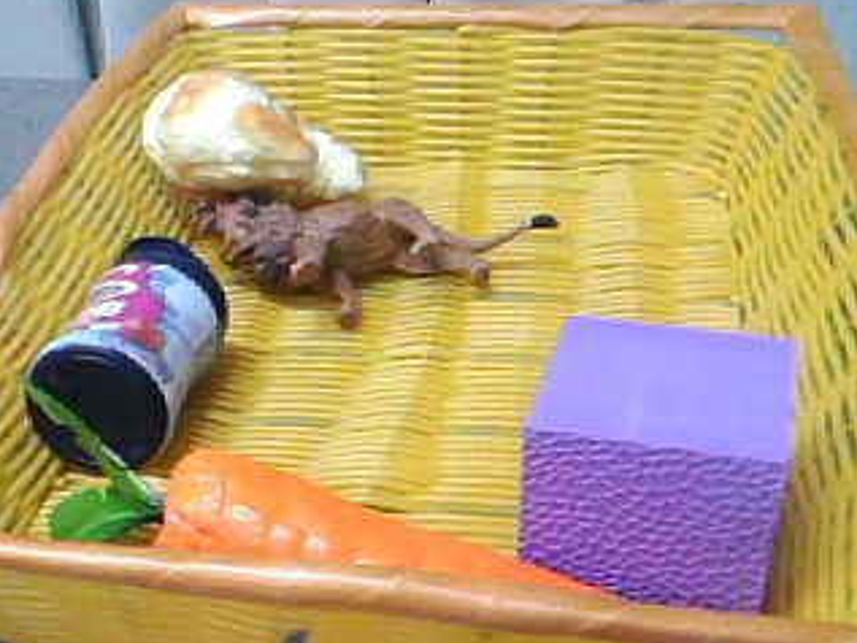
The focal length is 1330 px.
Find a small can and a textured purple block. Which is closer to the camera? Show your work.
Small can: pixel (141, 339), depth ≈ 40.8 cm
Textured purple block: pixel (660, 433), depth ≈ 31.5 cm
Depths: 31.5 < 40.8
Answer: textured purple block
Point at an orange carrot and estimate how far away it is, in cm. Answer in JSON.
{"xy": [233, 501], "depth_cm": 34.4}
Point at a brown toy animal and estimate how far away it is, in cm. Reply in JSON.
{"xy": [293, 249], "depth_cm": 49.6}
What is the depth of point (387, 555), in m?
0.33
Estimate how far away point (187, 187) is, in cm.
52.1
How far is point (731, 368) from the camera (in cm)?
33.8
